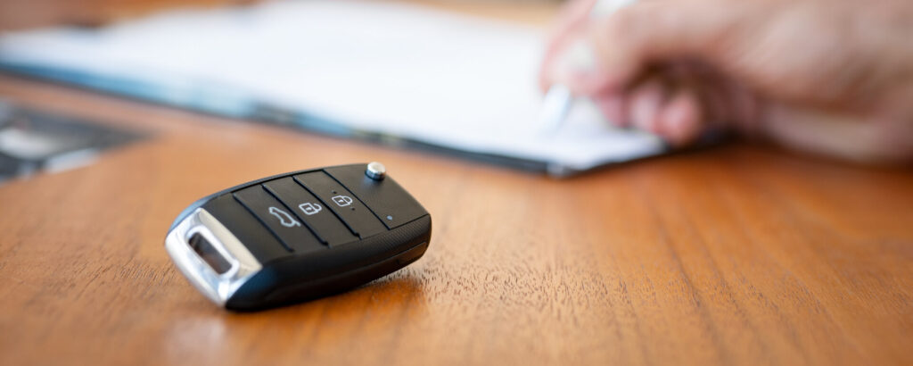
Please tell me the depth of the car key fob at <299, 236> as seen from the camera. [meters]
0.249 m
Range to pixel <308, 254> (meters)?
0.245 m
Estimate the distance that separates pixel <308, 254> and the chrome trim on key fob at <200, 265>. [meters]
0.027 m
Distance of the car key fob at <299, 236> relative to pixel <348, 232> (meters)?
0.014 m
